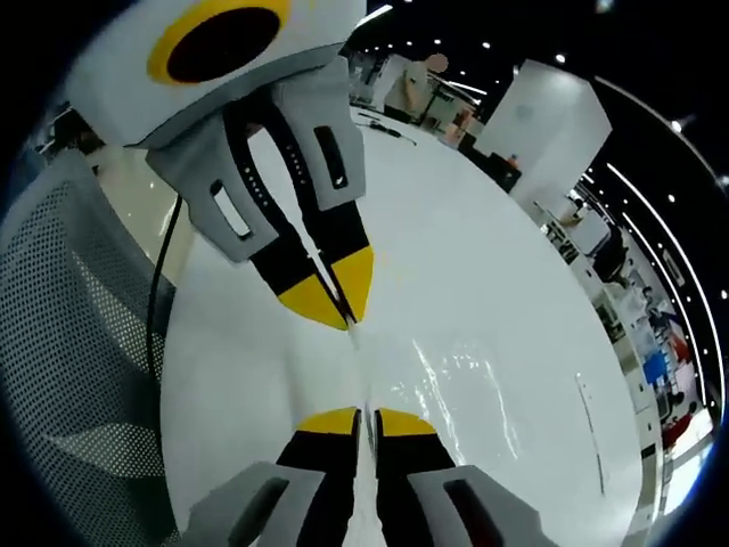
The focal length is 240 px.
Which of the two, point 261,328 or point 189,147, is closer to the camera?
point 189,147

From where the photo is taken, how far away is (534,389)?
0.247 m

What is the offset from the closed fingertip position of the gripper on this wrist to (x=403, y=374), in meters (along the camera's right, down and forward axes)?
(0.022, 0.021, 0.074)

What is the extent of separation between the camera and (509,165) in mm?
1728

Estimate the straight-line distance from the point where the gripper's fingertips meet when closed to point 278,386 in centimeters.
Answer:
8.2

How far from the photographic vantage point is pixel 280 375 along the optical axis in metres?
0.163

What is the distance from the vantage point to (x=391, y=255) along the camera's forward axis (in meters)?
0.301

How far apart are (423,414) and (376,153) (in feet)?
2.021

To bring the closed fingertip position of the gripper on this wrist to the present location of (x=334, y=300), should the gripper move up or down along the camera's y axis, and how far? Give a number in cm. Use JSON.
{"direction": "up", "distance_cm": 4.9}

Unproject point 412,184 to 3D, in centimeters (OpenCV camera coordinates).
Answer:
(10.9, -24.1, 51.0)

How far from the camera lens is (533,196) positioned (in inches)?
71.09

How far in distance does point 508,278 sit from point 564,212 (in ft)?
6.895

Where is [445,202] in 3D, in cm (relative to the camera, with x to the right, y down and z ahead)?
(18.8, -20.3, 51.7)

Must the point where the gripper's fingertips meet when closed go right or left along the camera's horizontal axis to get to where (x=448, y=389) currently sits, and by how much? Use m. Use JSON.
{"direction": "right", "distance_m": 0.068}

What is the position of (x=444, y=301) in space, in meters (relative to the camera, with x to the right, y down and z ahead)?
(0.097, 0.016, 0.284)

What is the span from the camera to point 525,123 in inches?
60.90

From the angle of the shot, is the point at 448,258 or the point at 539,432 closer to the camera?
the point at 539,432

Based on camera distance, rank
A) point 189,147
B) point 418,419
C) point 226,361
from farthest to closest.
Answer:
point 226,361 → point 418,419 → point 189,147

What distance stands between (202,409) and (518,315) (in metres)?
0.429

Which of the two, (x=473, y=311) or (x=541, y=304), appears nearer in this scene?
(x=473, y=311)

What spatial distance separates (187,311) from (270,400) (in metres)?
0.102

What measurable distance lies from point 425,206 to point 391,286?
0.851 ft

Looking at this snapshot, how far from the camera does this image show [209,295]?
17.6 centimetres

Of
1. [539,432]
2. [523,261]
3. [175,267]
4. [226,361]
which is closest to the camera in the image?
[226,361]

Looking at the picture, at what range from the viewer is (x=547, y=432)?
20.7 cm

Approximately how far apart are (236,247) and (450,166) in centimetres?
96.6

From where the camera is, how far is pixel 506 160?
5.942ft
